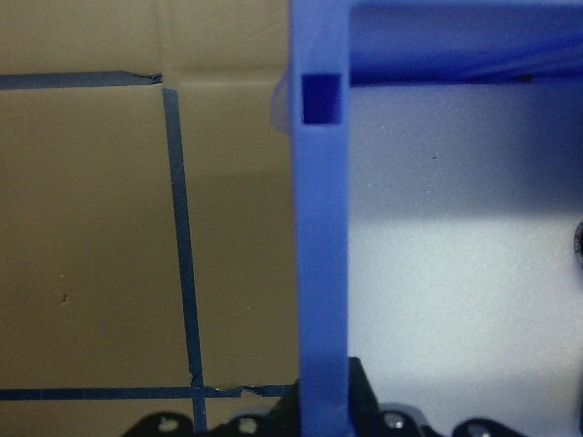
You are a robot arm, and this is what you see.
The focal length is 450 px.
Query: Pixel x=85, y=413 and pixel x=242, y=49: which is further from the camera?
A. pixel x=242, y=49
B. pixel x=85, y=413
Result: B. pixel x=85, y=413
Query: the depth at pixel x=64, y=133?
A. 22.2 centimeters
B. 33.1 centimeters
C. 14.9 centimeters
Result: B. 33.1 centimeters
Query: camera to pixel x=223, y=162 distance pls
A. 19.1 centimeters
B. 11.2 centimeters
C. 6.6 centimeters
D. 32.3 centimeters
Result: D. 32.3 centimeters
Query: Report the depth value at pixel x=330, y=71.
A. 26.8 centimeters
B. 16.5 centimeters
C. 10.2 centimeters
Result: C. 10.2 centimeters
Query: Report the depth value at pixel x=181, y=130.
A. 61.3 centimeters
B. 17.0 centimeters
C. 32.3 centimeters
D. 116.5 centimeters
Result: C. 32.3 centimeters
